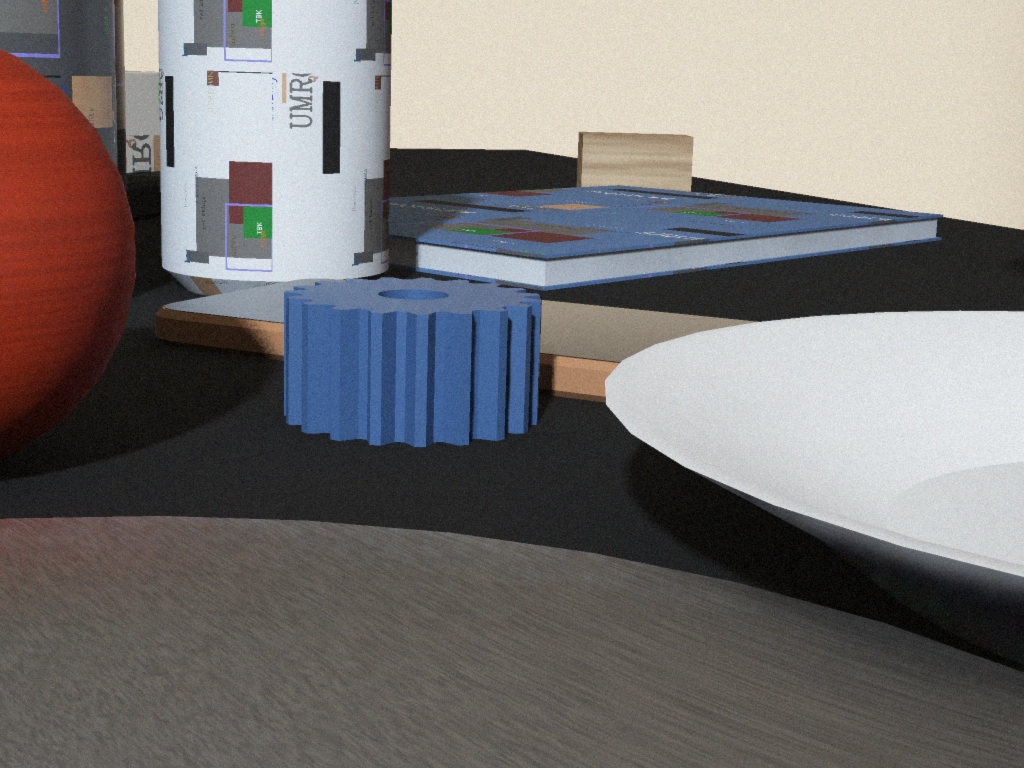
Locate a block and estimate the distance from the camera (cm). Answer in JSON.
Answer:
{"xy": [635, 160], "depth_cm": 76.4}

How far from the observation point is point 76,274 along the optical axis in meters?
0.213

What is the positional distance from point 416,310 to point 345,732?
0.134 m

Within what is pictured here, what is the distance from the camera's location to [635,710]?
12.9 centimetres

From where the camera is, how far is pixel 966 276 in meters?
0.513

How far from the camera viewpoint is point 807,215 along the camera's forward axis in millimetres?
605

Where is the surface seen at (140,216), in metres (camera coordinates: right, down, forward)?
(-0.147, -0.066, 0.609)

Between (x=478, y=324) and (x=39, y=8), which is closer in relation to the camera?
(x=478, y=324)

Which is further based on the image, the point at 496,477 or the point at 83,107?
the point at 83,107

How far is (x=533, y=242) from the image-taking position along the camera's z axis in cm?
48.0

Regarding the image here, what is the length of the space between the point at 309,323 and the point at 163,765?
0.140 meters

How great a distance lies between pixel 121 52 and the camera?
1.648ft

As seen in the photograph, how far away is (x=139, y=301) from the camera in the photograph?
407 mm

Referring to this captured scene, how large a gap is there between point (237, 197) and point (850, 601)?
0.255 metres

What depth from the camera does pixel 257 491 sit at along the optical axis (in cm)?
23.0

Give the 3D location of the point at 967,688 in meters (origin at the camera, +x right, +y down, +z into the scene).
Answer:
(0.037, 0.025, 0.126)

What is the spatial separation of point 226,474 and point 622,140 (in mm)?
549

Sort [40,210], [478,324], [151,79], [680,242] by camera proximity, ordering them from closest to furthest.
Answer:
[40,210] < [478,324] < [680,242] < [151,79]

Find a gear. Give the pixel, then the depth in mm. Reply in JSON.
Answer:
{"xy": [411, 360], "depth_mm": 258}
